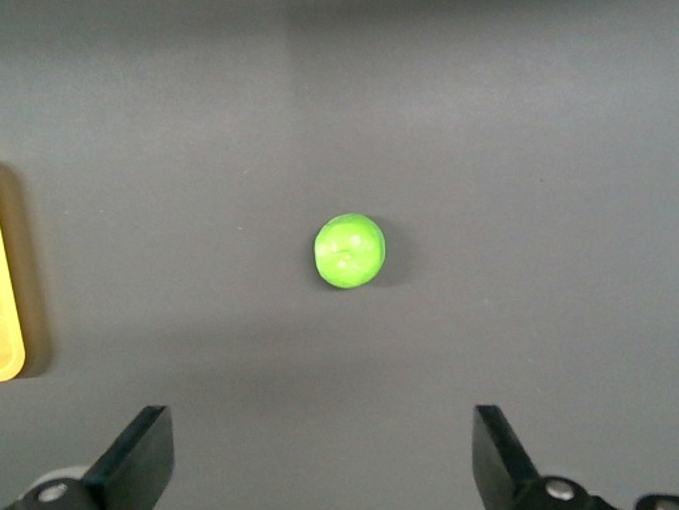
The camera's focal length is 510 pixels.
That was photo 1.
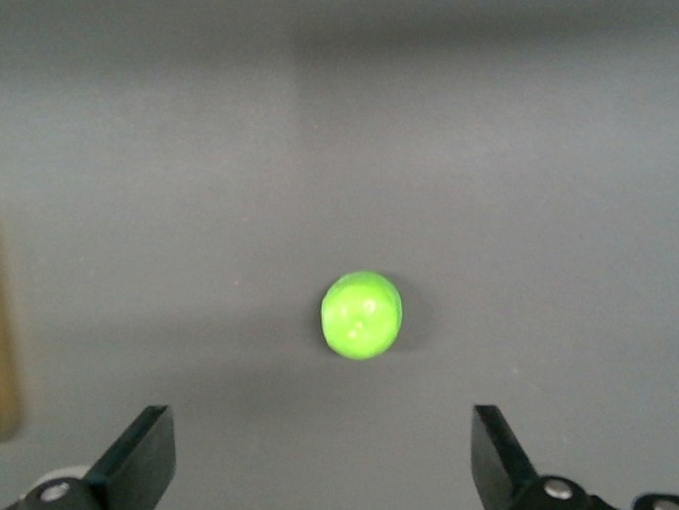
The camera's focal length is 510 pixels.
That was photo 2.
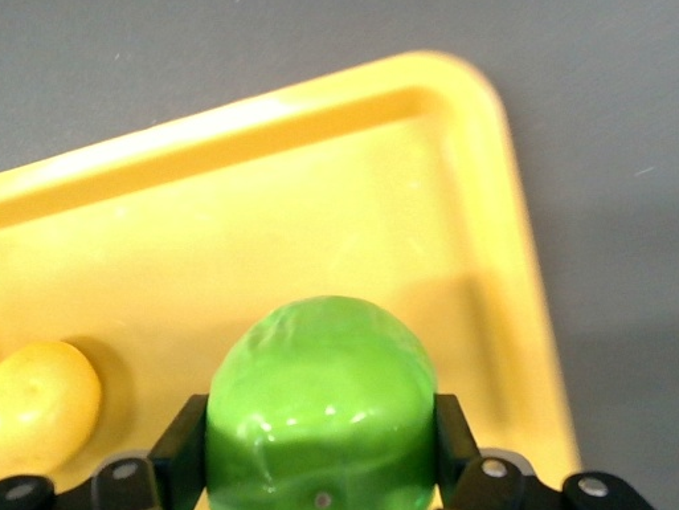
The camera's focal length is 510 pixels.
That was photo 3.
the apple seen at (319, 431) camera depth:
13 cm
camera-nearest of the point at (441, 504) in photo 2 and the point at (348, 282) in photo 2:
The point at (348, 282) in photo 2
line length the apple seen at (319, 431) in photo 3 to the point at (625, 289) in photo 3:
18 cm
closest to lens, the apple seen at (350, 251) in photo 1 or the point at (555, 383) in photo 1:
The apple seen at (350, 251) in photo 1
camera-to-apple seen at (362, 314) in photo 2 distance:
44 cm
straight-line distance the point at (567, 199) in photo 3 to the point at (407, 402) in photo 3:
15 cm
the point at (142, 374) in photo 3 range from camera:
28 cm
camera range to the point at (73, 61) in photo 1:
57 cm
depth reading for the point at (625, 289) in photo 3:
24 cm
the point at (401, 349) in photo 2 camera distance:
52 cm
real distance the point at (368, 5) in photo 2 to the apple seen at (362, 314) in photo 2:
29 cm
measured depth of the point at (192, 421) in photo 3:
14 cm
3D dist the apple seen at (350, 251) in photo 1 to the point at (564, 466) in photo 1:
37 cm
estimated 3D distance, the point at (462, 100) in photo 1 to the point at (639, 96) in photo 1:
19 cm
